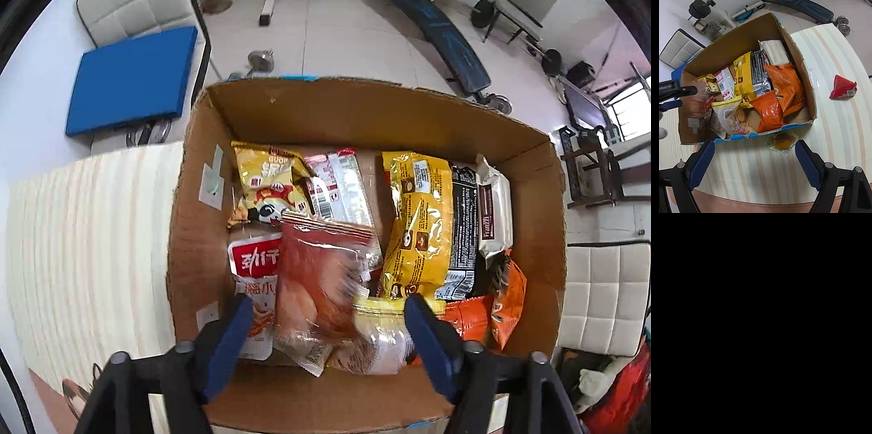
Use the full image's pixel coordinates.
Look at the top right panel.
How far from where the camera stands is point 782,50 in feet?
0.858

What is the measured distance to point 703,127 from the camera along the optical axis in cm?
34.0

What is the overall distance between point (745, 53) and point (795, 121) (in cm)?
24.0

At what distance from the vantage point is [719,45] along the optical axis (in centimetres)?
28.3

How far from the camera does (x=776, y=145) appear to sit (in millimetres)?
280

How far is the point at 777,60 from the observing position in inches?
10.12

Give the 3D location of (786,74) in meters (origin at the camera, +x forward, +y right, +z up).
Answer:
(0.222, 0.042, 0.063)

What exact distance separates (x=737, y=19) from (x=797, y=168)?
193.6 cm

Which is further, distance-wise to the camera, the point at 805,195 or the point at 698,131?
the point at 698,131

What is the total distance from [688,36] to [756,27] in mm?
801

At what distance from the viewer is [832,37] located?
26.1cm

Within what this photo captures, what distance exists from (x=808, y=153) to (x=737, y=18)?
194.0 cm

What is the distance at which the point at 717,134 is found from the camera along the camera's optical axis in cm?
32.1

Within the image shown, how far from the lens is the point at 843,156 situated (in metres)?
0.212

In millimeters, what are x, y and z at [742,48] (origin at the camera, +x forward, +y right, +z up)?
(313, -67, 175)

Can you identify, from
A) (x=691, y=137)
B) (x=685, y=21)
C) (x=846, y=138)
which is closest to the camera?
(x=846, y=138)

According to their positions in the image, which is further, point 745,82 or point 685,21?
point 685,21
